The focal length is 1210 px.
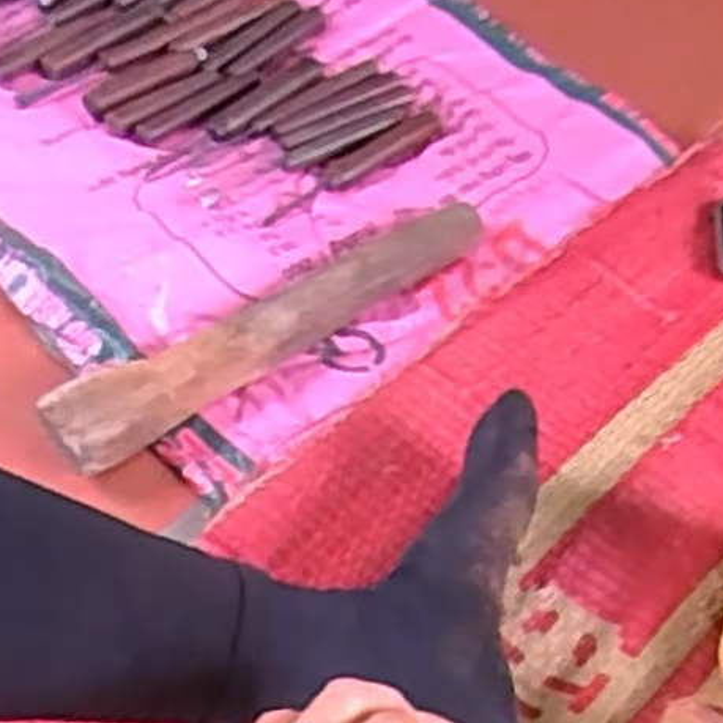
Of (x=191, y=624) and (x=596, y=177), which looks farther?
(x=596, y=177)

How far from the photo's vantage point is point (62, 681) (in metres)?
0.51

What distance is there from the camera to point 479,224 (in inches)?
33.10

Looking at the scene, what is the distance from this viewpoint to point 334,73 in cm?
96.4

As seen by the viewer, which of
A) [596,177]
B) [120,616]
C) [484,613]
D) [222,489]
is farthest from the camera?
[596,177]

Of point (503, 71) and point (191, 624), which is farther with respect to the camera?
point (503, 71)

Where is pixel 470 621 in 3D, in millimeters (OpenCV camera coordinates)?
(54, 130, 596)

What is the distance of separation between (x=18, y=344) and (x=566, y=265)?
0.37 m

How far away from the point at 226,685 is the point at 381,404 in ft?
0.82

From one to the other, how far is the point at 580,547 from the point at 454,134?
36.4 centimetres

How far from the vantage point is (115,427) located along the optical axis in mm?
706

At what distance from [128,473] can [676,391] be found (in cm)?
34.5

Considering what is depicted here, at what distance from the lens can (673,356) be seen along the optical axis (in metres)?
0.78

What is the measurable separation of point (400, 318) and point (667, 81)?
423 mm

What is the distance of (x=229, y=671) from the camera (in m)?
0.54

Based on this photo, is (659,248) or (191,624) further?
(659,248)

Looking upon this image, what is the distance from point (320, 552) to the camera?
2.267 feet

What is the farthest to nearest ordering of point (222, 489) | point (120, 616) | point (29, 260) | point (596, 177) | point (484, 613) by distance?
point (596, 177), point (29, 260), point (222, 489), point (484, 613), point (120, 616)

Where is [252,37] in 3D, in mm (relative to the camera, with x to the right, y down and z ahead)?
(-86, -257, 982)

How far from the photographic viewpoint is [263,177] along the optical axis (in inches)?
35.11

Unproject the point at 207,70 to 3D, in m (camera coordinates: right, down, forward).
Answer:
(-0.119, -0.226, 0.960)

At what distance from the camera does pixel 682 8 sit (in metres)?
1.07

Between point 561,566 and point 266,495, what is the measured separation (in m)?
0.18
